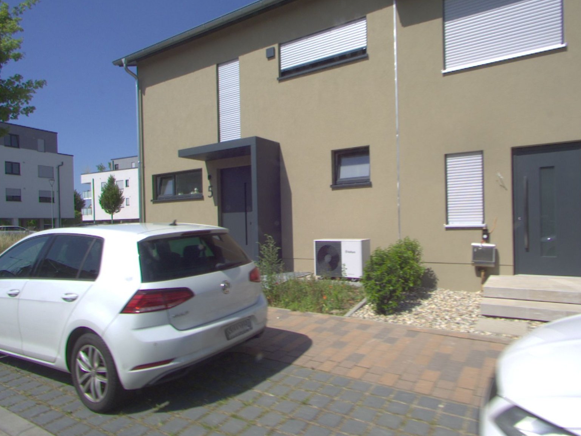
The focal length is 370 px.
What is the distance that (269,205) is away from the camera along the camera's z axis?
877cm

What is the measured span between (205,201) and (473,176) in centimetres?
702

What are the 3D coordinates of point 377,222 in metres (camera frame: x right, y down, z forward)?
(1.84, 0.09, 7.72)

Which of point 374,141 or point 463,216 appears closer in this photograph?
point 463,216

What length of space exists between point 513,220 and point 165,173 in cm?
951

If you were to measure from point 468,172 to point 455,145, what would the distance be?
0.56 m

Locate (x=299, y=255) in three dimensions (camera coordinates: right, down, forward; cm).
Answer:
(24, 87, 882)

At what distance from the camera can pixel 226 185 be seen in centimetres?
1030

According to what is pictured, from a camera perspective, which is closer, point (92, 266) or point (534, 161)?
point (92, 266)

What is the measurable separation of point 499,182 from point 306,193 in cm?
406

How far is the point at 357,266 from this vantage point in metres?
7.18

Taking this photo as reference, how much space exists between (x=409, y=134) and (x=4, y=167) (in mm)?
48638

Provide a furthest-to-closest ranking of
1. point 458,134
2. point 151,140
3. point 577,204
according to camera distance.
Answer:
point 151,140 → point 458,134 → point 577,204

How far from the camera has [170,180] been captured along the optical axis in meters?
12.6

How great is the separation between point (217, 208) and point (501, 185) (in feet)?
23.1

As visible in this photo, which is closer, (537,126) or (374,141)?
(537,126)

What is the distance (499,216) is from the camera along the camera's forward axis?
641cm

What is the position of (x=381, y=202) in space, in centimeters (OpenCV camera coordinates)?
(192, -30, 765)

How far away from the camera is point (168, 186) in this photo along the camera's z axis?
12.5 meters

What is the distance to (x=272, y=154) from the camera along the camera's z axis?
8894mm

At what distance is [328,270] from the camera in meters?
7.56

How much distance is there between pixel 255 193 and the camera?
27.6 ft

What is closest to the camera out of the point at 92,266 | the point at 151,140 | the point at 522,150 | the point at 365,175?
the point at 92,266
